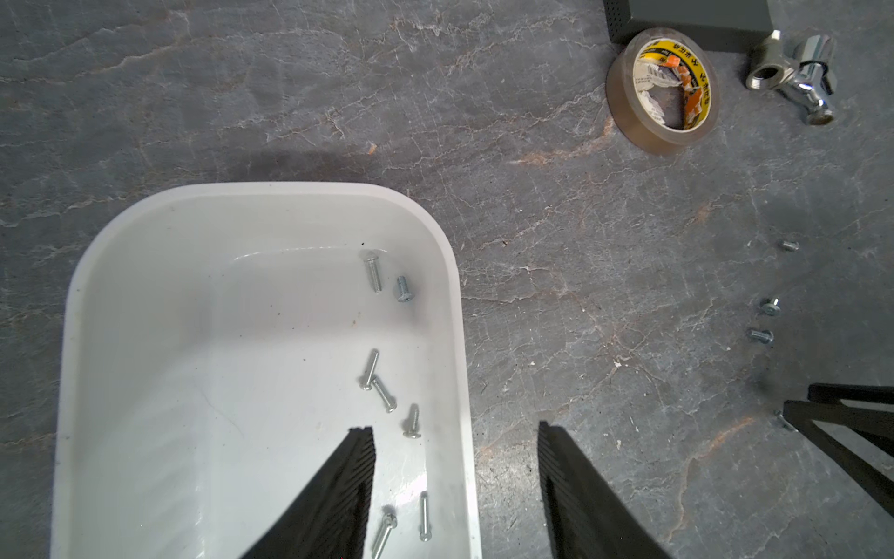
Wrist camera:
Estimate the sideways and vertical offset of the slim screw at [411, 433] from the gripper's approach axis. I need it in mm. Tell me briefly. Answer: Move 25mm left and 88mm down.
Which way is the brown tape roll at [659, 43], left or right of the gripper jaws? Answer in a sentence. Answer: In this image, the brown tape roll at [659, 43] sits on the gripper's right.
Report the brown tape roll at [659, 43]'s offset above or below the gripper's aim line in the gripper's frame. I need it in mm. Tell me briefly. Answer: The gripper should go 132mm up.
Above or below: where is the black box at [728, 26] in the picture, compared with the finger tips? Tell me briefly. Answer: In the picture, the black box at [728, 26] is above the finger tips.
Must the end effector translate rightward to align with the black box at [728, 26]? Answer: Yes
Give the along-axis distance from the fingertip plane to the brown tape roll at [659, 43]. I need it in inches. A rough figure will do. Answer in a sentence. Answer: For the fingertips to be even with the brown tape roll at [659, 43], the arm must advance 10in.
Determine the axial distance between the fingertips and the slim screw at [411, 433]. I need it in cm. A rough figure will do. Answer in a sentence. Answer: The approach depth from the fingertips to the slim screw at [411, 433] is about 7cm.
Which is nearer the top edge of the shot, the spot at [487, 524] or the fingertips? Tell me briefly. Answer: The fingertips are nearer the top of the shot than the spot at [487, 524].
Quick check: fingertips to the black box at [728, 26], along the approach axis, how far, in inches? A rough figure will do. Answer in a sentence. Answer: The forward distance from the fingertips along the gripper's pointing direction to the black box at [728, 26] is 11in.
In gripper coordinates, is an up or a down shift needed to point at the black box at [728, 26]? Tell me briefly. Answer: Move the gripper up.
